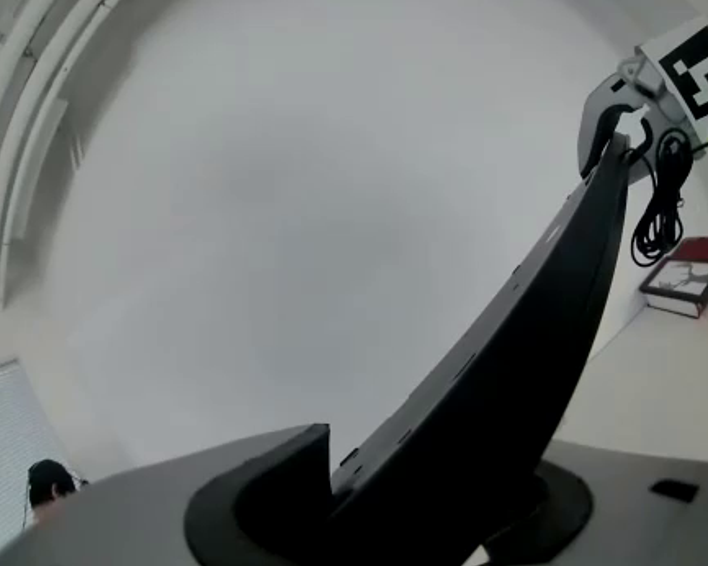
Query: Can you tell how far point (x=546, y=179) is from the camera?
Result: 45.9 centimeters.
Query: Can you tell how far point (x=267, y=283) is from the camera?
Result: 62.9 centimeters.
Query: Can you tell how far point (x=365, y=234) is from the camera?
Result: 56.3 centimeters.
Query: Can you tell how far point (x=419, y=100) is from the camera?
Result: 50.2 centimeters.
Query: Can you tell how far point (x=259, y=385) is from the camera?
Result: 67.6 centimeters.
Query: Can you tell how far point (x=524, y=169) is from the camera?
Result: 47.0 centimeters.
